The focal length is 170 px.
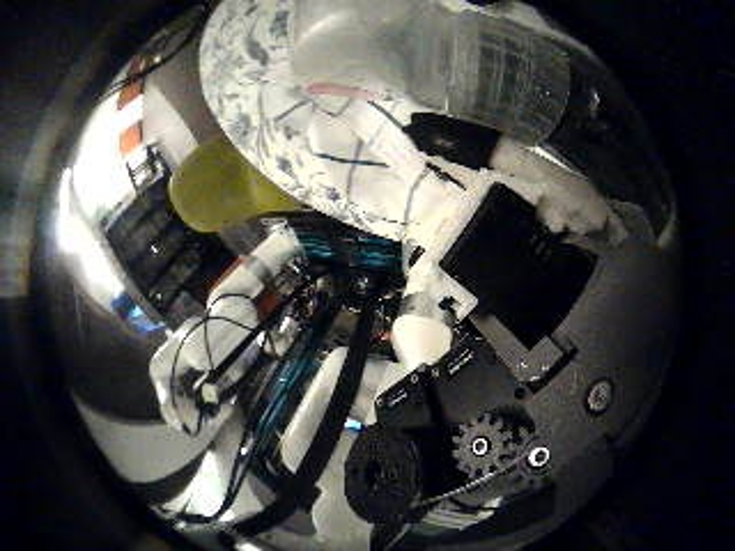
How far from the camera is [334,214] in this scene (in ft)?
1.028

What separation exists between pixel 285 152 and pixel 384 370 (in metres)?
0.374

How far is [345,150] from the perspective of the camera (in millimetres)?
140

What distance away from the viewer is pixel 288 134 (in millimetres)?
219

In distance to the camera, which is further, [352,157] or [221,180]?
[221,180]

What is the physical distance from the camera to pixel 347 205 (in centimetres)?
28.6

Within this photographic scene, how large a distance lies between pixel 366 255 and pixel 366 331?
239mm

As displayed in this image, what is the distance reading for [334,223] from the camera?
1.361 ft

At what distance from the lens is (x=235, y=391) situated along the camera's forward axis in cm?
28.0

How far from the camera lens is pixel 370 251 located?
442 millimetres

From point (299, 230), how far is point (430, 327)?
42.9 cm

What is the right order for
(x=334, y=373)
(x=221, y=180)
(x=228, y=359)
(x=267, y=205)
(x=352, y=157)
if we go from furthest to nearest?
(x=267, y=205)
(x=221, y=180)
(x=228, y=359)
(x=334, y=373)
(x=352, y=157)

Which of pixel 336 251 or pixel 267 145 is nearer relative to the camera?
pixel 267 145

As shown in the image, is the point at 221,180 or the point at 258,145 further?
the point at 221,180

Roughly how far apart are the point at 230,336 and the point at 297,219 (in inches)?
13.45

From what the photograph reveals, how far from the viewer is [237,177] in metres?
0.699

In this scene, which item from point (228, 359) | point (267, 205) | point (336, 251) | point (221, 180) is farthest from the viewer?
point (267, 205)

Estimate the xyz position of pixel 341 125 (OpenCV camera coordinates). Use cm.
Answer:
(-2.3, -13.8, 13.3)

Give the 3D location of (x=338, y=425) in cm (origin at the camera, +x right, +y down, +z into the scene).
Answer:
(-3.1, 18.0, 16.1)

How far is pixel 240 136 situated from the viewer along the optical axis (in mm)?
243

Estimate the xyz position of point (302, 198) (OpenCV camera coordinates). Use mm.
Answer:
(-122, -141, 312)

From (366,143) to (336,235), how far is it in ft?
1.058

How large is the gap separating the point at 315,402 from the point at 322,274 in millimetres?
389
